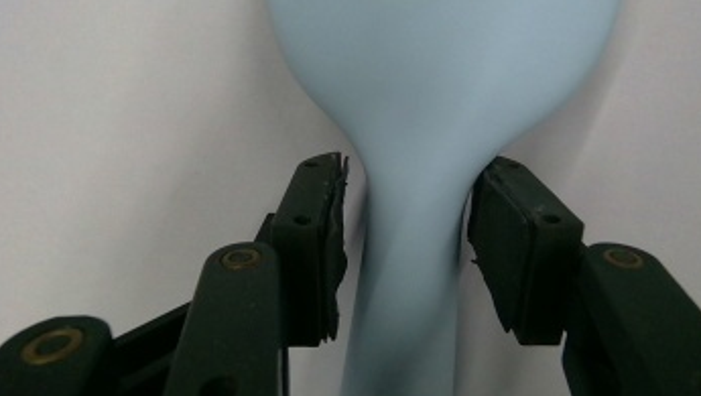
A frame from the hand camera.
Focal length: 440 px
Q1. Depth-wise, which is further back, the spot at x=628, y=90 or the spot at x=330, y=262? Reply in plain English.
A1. Looks like the spot at x=628, y=90.

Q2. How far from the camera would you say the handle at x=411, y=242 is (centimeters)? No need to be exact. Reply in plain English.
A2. Approximately 8 cm.

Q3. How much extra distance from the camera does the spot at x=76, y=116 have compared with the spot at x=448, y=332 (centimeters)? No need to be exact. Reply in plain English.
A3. My estimate is 4 cm.

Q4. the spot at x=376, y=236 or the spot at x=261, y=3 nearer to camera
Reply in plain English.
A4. The spot at x=376, y=236.

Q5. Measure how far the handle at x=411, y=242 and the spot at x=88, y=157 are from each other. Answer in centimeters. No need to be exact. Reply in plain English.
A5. They're about 10 cm apart.

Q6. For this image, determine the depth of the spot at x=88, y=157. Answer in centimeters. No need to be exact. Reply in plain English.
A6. 13 cm or so.

